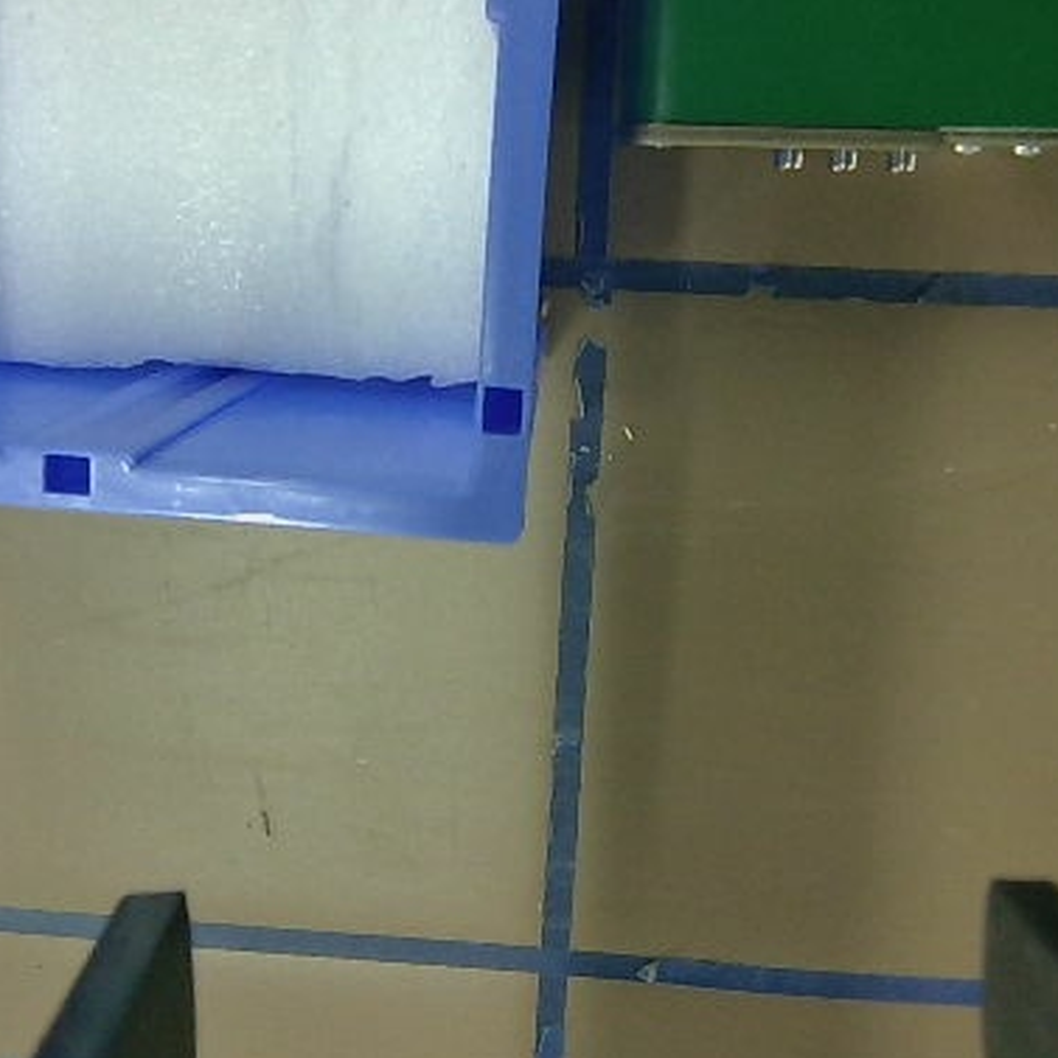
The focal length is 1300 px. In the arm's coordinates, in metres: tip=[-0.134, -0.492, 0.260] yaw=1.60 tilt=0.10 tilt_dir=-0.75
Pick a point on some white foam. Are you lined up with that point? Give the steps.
White foam: at (217, 37)
Where the gripper would land: (574, 487)
Gap right in the picture ≈ -0.106 m
Gap up in the picture ≈ 0.137 m
Picture right, in the arm's axes = (cos(yaw), sin(yaw)) = (cos(1.60), sin(1.60)) = (-0.029, 1.000)
Picture up, in the arm's axes = (-sin(yaw), cos(yaw)) = (-1.000, -0.029)
Move = gap right * picture right + gap up * picture up = -0.106 * (-0.029, 1.000) + 0.137 * (-1.000, -0.029) = (-0.134, -0.110) m
New position = tip + move = (-0.134, -0.492) + (-0.134, -0.110) = (-0.268, -0.602) m
Length of the move = sqrt((-0.134)^2 + (-0.110)^2) = 0.173 m
Lined up (within 0.02 m)? 0.173 >= 0.02, so no
